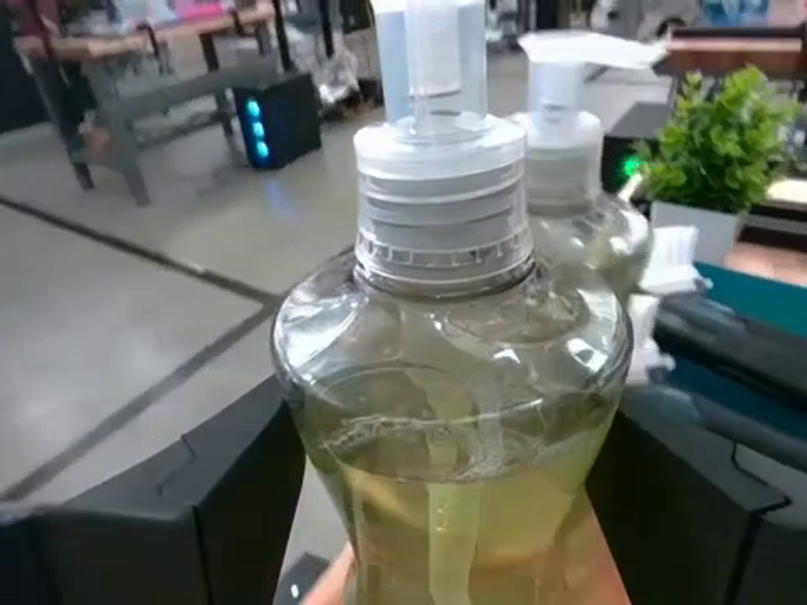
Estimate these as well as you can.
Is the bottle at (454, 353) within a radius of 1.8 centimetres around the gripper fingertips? No
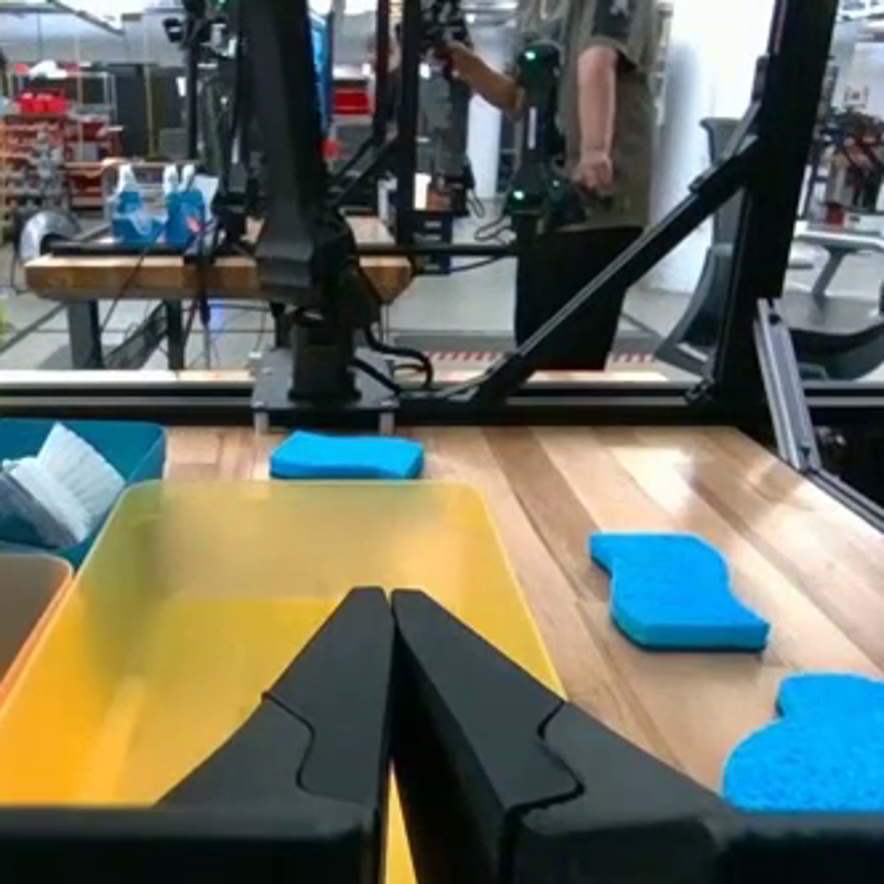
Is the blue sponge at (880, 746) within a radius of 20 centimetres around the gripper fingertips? No
